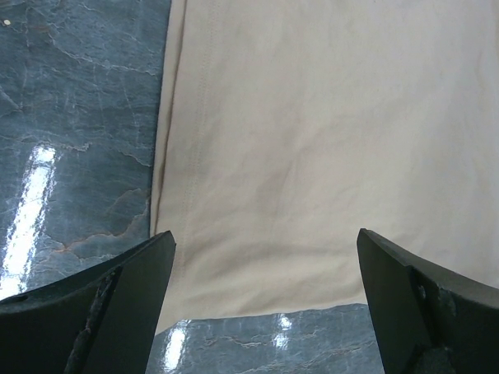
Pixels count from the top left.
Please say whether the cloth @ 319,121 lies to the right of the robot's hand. yes
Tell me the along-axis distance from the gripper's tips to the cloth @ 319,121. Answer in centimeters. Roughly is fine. 15cm
